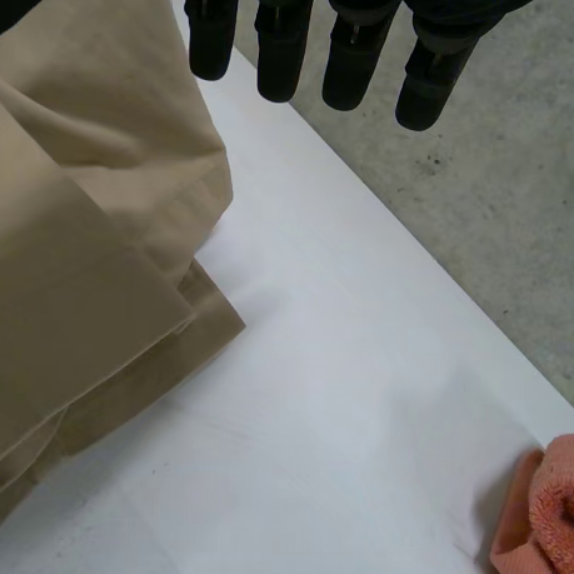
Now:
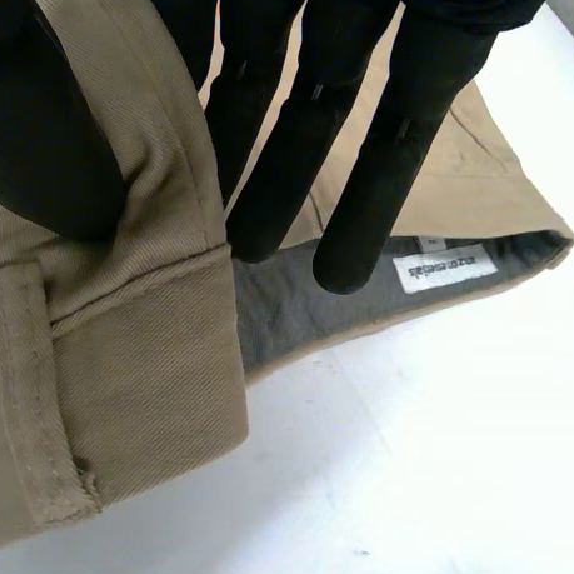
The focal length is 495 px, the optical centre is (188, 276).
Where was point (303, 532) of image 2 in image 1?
out of view
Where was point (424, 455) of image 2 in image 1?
out of view
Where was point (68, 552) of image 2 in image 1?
out of view
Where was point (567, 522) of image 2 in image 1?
out of view
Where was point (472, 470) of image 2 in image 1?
out of view
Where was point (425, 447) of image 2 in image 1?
out of view
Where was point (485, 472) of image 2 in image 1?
out of view
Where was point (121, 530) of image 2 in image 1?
out of view
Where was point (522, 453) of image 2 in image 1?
out of view
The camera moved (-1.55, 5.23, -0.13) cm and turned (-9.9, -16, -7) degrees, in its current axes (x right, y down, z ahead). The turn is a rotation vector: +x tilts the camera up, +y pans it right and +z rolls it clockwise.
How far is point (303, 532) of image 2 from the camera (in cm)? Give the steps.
Same point in image 1: out of view, so can't triangulate
Depth by eye ≈ 17.9 cm
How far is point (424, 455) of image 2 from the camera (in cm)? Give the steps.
Same point in image 1: out of view, so can't triangulate
Depth by eye ≈ 20.1 cm
